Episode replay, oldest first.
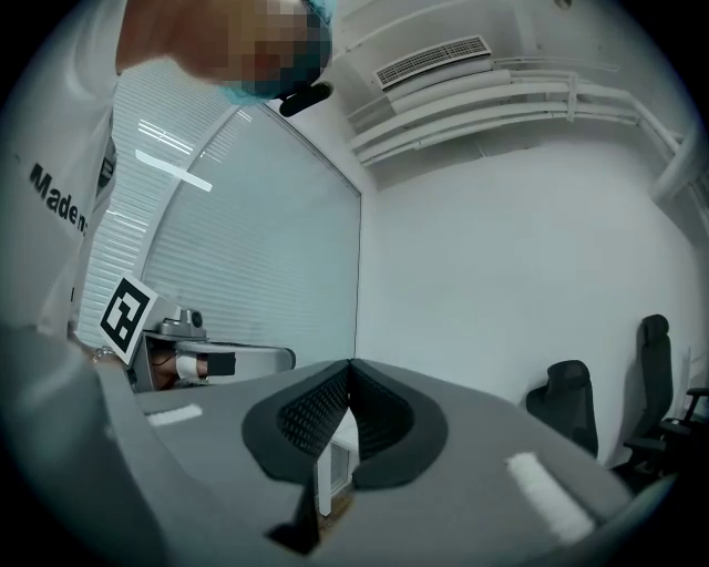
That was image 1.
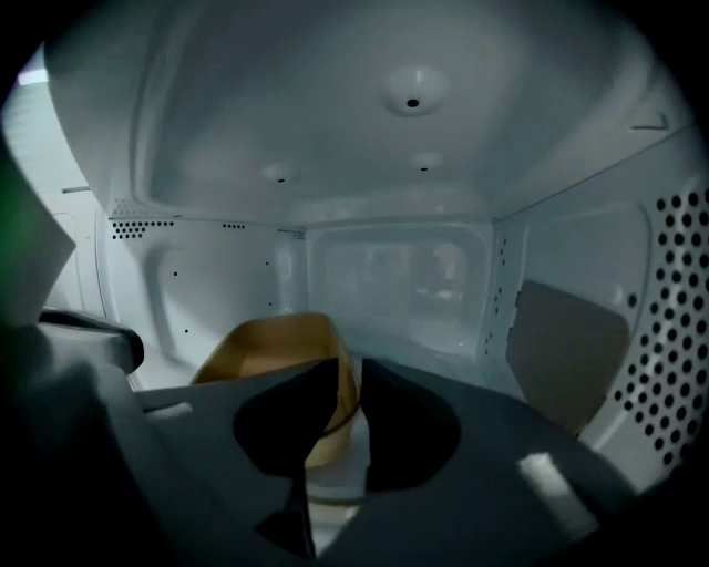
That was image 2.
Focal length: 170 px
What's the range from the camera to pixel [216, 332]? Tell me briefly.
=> Looks like 171 millimetres.
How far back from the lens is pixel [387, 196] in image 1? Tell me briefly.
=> Looks like 1598 millimetres.
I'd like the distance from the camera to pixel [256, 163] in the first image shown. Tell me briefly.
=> Close to 629 millimetres.
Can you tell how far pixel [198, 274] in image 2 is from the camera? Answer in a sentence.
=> I'd estimate 152 millimetres.
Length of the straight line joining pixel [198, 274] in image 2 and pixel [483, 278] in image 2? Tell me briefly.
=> Approximately 349 millimetres.
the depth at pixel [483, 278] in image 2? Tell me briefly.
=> Close to 187 millimetres.
